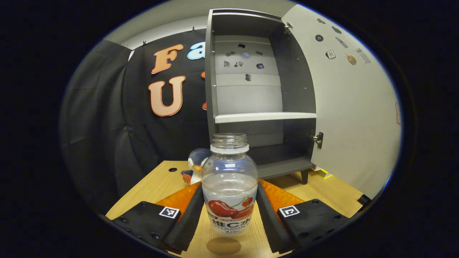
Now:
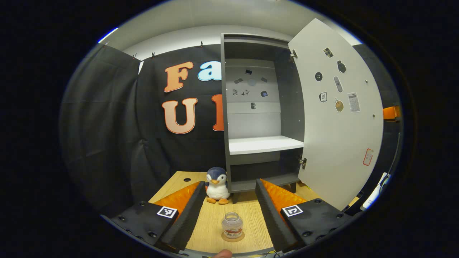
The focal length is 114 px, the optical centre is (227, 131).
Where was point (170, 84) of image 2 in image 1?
[157, 66]
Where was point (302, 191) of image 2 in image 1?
[313, 181]
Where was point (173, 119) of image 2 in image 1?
[159, 100]
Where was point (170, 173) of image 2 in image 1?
[157, 163]
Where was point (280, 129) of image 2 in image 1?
[282, 104]
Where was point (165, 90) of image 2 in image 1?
[152, 72]
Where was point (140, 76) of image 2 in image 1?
[129, 63]
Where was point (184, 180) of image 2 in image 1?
[169, 170]
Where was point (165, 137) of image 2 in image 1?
[150, 122]
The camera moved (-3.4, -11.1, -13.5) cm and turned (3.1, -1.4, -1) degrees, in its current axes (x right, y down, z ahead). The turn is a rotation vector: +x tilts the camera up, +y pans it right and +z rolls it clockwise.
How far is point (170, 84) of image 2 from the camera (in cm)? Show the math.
In image 1: (157, 66)
Lens distortion: too large to triangulate
Depth by eye ≈ 86.0 cm
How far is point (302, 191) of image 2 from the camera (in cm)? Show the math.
In image 1: (313, 181)
Lens distortion: too large to triangulate
Depth by eye ≈ 47.4 cm
